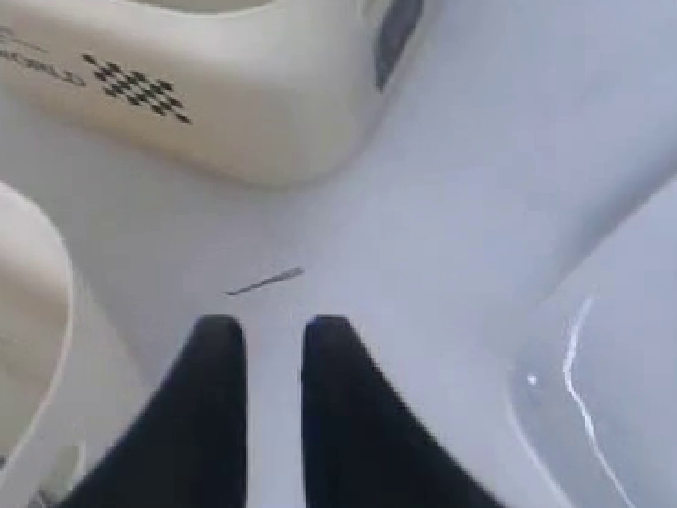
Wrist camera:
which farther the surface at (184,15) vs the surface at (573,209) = the surface at (573,209)
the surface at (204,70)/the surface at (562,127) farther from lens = the surface at (562,127)
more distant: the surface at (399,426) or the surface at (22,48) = the surface at (22,48)
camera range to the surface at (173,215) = 17.0 inches
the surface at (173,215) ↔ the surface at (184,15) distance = 5.8 inches
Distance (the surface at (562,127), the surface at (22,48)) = 9.9 inches
